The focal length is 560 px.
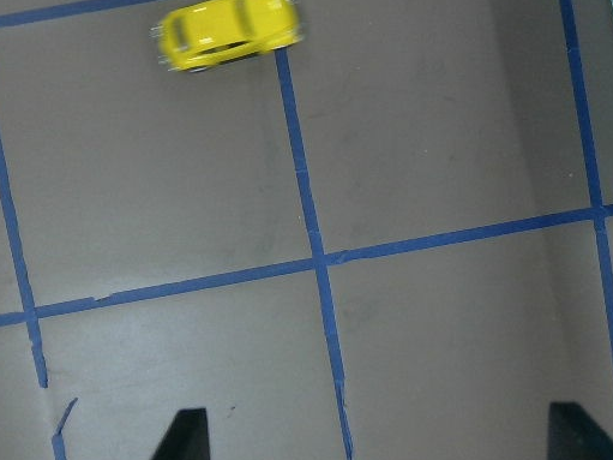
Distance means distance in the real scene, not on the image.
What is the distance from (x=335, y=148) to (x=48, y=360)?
0.990 ft

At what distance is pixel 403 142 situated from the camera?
460 mm

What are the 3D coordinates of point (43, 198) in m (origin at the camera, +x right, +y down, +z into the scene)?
(-0.217, -0.026, 0.473)

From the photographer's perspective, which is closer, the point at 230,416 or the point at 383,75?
the point at 383,75

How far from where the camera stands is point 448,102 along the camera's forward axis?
1.497 feet

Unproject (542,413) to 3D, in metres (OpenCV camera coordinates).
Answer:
(0.205, 0.159, 0.479)

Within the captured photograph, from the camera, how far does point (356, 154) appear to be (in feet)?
1.517

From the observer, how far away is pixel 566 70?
0.451 meters

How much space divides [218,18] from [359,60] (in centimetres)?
11.6

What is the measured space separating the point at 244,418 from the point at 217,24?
32.4 cm

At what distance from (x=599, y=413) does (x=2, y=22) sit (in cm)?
60.0

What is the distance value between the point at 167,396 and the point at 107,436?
0.205 ft

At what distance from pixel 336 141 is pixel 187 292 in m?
0.178

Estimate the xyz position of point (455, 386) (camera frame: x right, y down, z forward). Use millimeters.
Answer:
(128, 134, 478)

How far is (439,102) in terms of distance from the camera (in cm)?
45.6

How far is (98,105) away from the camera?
46.5 centimetres

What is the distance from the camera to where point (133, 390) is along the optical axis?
1.595 feet

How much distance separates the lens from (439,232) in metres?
0.466

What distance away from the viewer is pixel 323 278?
473mm
